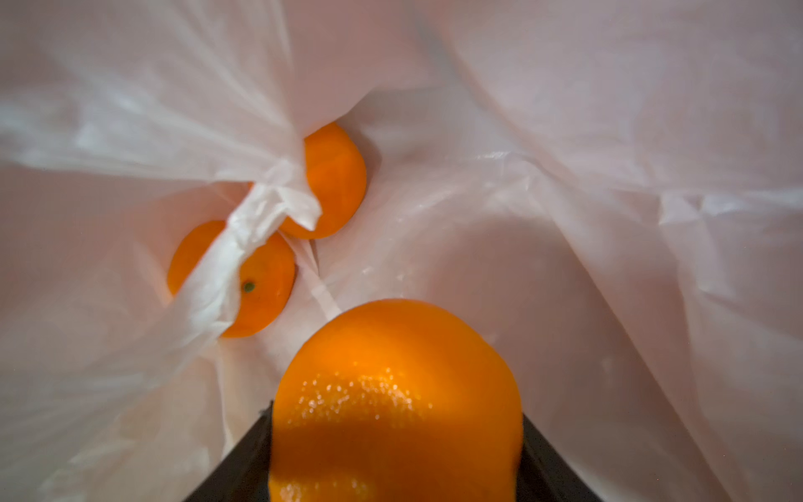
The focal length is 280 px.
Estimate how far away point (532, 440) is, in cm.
6.9
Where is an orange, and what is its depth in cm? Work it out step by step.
Location: (392, 360)
Edges: (274, 400), (520, 400)
Span in pixels = 520 - 274 = 246 px
Physical span ≈ 6.4 cm
Depth = focal length × physical span / span in pixels = 280 × 6.4 / 246 = 7.3 cm
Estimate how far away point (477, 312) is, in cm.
15.4
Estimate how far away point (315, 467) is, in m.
0.063
